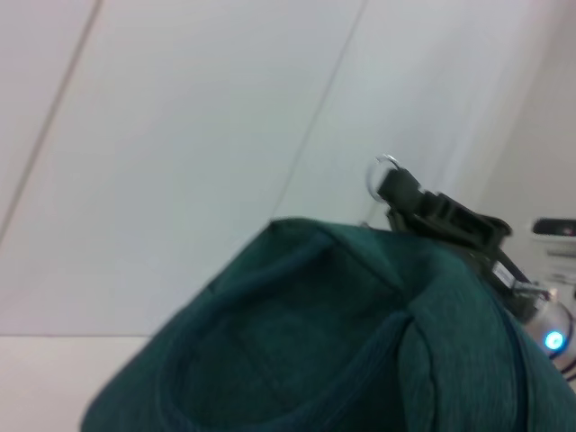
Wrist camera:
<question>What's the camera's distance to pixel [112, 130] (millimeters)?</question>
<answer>490 millimeters</answer>
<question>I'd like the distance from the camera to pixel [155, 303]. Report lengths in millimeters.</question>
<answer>636 millimeters</answer>
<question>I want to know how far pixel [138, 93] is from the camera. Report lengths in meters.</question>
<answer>0.496 meters</answer>
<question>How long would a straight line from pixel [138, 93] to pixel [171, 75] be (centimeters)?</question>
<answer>4.0 centimeters</answer>
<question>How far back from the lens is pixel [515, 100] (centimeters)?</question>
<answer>147.0 centimeters</answer>
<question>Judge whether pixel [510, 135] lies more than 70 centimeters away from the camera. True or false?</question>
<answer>true</answer>
